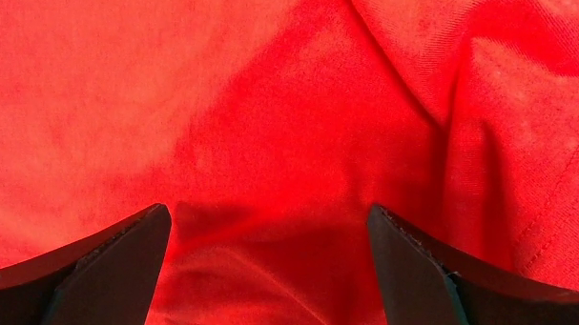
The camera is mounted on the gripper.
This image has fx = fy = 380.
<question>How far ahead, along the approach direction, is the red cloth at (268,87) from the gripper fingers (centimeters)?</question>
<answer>Close to 3.4cm.</answer>
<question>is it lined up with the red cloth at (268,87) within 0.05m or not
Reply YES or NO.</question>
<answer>YES.</answer>
